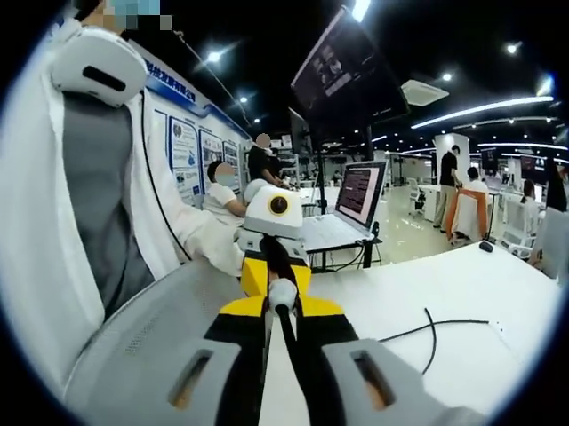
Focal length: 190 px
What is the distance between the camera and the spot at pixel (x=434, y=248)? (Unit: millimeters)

It's 2040 millimeters away.

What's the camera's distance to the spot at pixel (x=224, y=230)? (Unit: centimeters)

32.0 centimeters from the camera.

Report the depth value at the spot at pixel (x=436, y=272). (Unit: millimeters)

Depth: 501 millimeters.

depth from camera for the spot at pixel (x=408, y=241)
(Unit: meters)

The spot at pixel (x=408, y=241) sits about 2.456 meters away.

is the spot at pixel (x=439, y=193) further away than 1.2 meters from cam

yes

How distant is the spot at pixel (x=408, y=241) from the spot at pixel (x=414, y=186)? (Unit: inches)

About 78.0 inches apart.

